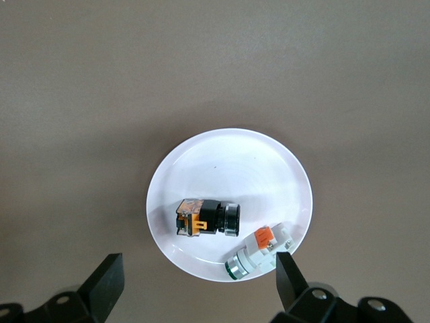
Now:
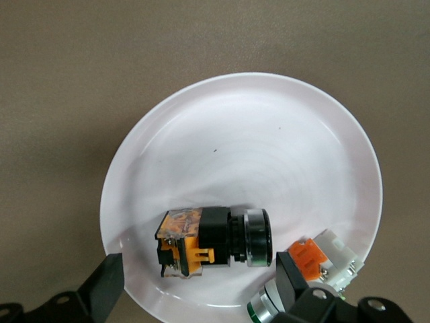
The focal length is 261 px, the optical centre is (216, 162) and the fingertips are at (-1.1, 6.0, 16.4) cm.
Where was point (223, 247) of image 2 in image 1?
[212, 221]
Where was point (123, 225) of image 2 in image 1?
[157, 204]
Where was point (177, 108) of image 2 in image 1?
[196, 142]
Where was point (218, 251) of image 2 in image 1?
[209, 223]
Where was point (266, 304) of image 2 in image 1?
[236, 262]
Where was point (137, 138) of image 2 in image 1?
[171, 156]
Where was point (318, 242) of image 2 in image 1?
[273, 229]
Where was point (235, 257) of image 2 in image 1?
[218, 229]
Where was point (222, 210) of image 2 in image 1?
[215, 202]
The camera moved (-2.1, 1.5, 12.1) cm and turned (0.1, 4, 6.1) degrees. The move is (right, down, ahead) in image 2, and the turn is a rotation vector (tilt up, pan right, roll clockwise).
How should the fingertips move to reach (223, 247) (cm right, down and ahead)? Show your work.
Same point in image 1: (212, 221)
Lens distortion: small
Corrected for the turn = (212, 221) rotated by (-0.1, -4, -6.1) degrees = (200, 223)
Parallax in y = 223 - 247 = -24 px
Pixels from centre = 223 - 162 = 61 px
Depth = (focal length * move down - pixels from centre * move ahead) / parallax = (261 * 1.5 - 61 * 12.1) / (-24) = (391.5 - 738.1) / (-24) = -346.6 / (-24) = 14.4 cm
Right of the camera = (x - centre x) * depth / focal length = (223 - 216) * 14.4 / 261 = 0.4 cm
Down from the camera = (y - centre y) * depth / focal length = (247 - 162) * 14.4 / 261 = 4.7 cm
Offset = (right, down, depth) - fingertips = (0.4, 4.7, 14.4) - (-1.1, 6.0, 16.4) = (1.5, -1.3, -2.0) cm
Would the fingertips close on that exact spot? maybe
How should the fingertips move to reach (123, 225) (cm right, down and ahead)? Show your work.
Same point in image 1: (157, 204)
Lens distortion: small, but the parallax is too slight for a reliable depth
Depth ~ 16.8 cm
Right of the camera = (x - centre x) * depth / focal length = (123 - 216) * 16.8 / 261 = -6.0 cm
Down from the camera = (y - centre y) * depth / focal length = (225 - 162) * 16.8 / 261 = 4.1 cm
Offset = (right, down, depth) - fingertips = (-6.0, 4.1, 16.8) - (-1.1, 6.0, 16.4) = (-4.9, -1.9, 0.4) cm
Would the fingertips close on that exact spot? no
